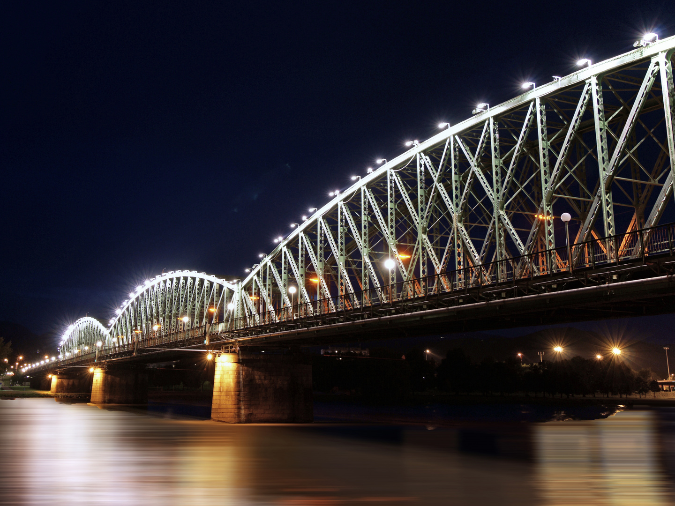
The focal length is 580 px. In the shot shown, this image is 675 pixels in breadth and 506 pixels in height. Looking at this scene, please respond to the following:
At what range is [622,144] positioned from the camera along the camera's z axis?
1151 inches

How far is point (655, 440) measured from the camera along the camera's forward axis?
2429 cm

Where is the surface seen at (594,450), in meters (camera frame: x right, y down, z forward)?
(9.10, 6.98, 20.47)

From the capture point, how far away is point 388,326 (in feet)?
131

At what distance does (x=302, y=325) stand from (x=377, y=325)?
10.8 metres

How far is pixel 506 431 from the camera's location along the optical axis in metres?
28.9

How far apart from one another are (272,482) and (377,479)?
281 cm

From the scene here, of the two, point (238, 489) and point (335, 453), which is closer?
point (238, 489)

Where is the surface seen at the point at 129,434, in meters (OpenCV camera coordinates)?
(-12.64, 11.03, 35.63)

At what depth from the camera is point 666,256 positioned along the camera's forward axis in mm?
24001

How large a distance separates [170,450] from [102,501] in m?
11.9

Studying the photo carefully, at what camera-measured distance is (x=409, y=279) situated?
1675 inches

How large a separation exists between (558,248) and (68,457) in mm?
22177

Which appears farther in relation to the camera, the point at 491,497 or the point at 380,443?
the point at 380,443

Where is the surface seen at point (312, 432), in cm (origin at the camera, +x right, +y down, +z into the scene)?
(-163, 1174, 3806)

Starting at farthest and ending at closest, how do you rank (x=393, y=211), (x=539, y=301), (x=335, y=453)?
(x=393, y=211) → (x=539, y=301) → (x=335, y=453)

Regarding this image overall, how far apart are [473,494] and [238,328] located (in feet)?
178

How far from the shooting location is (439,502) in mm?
12616

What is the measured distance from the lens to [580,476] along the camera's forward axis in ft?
50.1

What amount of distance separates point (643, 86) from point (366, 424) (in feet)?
122

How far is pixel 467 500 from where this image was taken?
506 inches

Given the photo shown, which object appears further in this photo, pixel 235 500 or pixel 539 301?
pixel 539 301

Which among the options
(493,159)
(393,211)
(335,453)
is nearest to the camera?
(335,453)
